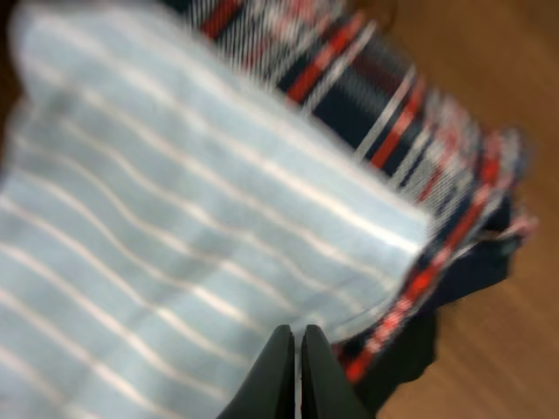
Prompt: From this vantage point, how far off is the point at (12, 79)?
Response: That's 0.254 metres.

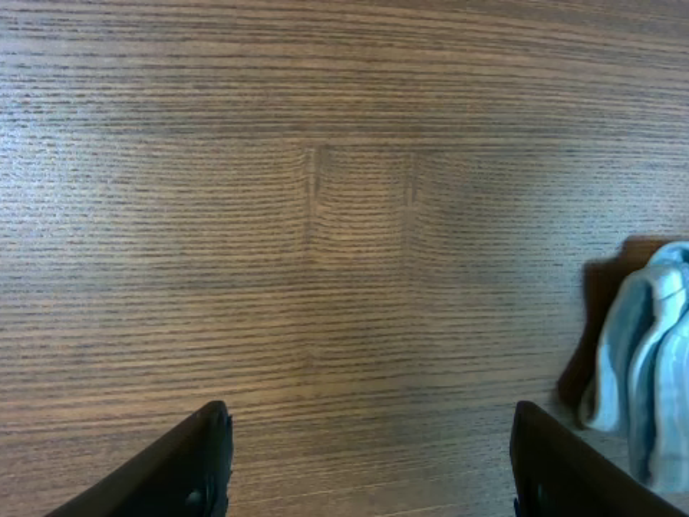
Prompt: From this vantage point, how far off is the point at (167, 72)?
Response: That's 0.154 metres.

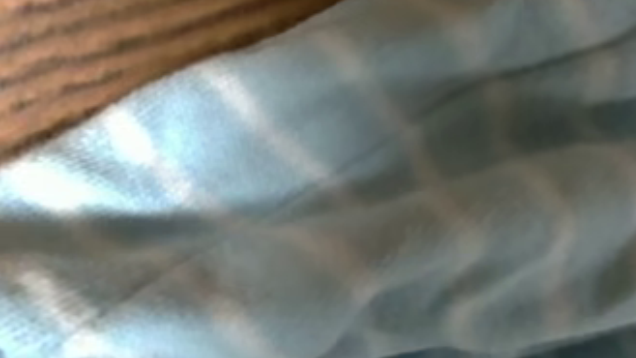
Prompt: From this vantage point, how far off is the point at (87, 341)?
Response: That's 0.061 metres.

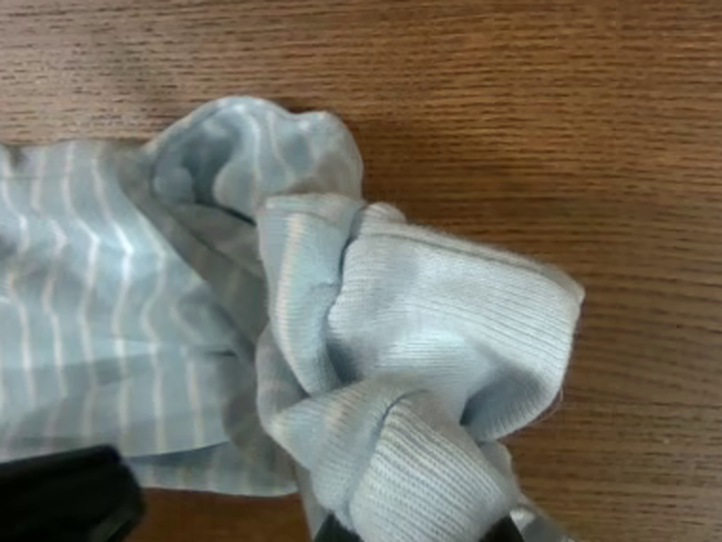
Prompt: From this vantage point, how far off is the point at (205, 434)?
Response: That's 0.173 metres.

